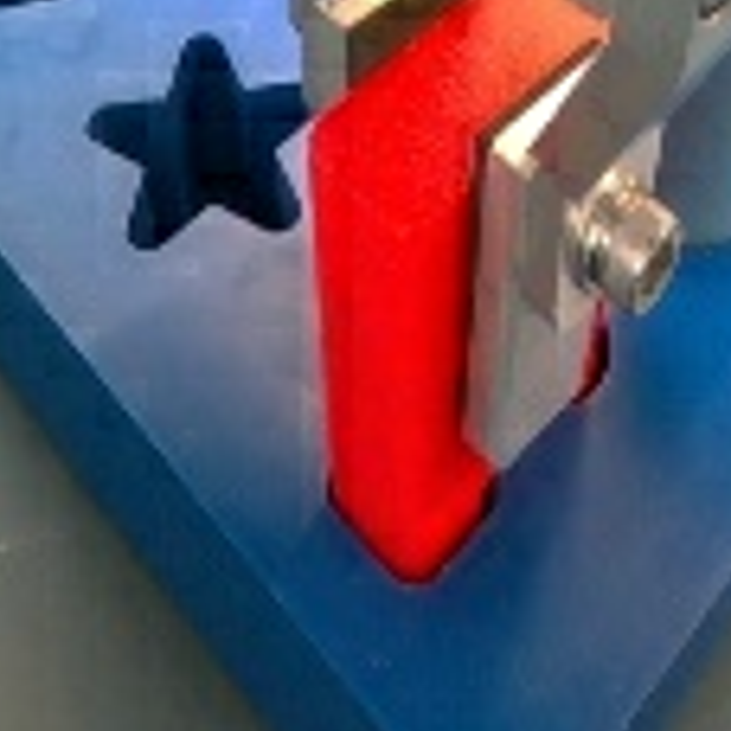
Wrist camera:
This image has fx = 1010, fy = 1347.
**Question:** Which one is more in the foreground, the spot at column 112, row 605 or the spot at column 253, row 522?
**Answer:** The spot at column 253, row 522 is closer.

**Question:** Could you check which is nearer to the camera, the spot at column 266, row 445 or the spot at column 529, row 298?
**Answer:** The spot at column 529, row 298 is closest.

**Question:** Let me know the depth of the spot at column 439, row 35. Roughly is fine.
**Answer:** Estimated at 14 cm.

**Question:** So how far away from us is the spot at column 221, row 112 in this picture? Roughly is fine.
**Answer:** Around 22 cm.

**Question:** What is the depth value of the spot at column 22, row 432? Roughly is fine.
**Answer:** It's roughly 23 cm from the lens.

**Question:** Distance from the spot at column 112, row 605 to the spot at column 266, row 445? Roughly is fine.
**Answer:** It comes to 6 cm.

